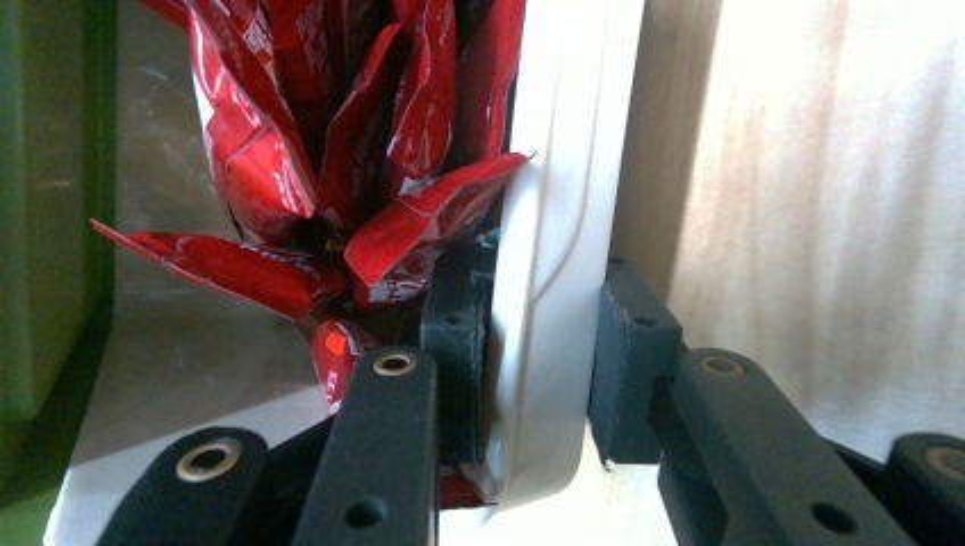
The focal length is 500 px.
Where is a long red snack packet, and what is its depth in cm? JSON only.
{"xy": [431, 219], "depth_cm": 8.0}
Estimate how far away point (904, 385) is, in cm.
8.5
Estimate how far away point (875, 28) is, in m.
0.09
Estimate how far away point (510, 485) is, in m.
0.08
